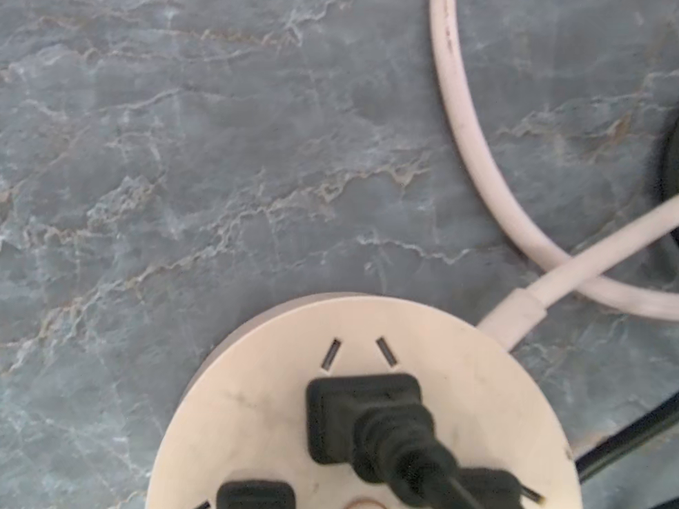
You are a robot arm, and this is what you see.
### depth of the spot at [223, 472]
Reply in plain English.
The camera is separated from the spot at [223, 472] by 0.105 meters.

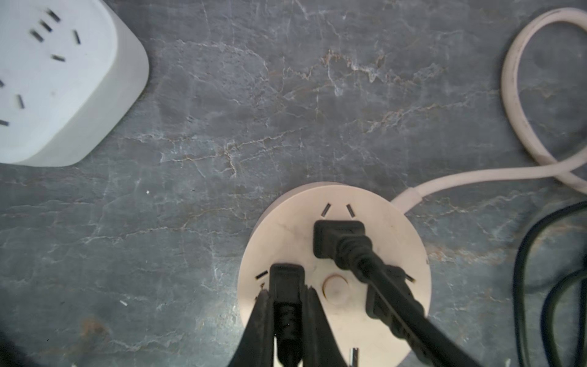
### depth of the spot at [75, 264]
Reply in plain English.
The camera is separated from the spot at [75, 264] by 0.136 meters.

